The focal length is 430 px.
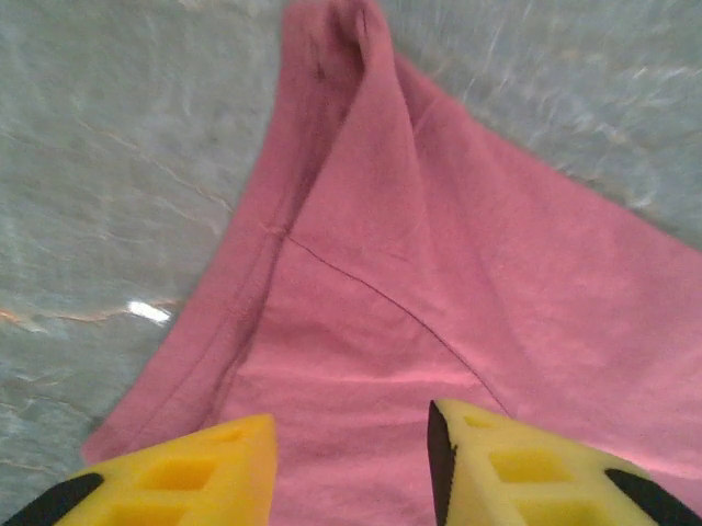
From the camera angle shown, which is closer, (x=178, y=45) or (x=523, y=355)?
(x=178, y=45)

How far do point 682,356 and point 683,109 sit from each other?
11.4 centimetres

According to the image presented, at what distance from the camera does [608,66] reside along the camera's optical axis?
0.169 m

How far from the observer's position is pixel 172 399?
7.53 inches

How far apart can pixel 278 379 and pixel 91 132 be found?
12.5cm

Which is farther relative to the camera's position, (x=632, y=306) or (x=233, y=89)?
(x=632, y=306)

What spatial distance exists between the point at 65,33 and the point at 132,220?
70 mm

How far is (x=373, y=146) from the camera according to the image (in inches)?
6.71

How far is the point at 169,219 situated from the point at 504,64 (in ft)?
0.476

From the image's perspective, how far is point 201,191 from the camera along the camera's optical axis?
0.558 feet

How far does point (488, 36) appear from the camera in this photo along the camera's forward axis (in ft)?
0.536

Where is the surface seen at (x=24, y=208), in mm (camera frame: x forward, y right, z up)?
(167, -125, 22)

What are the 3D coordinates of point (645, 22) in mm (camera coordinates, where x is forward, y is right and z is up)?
(166, 116, 94)

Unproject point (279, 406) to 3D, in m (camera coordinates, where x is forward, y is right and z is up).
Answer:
(0.196, -0.030, -0.064)

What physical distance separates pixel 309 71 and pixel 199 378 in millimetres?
136

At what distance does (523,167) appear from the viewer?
0.579 ft

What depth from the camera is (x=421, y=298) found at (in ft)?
0.616

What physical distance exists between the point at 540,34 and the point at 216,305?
168 millimetres

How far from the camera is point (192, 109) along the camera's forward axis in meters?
0.162

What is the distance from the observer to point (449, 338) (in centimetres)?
19.3

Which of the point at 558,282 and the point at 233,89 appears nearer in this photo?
the point at 233,89
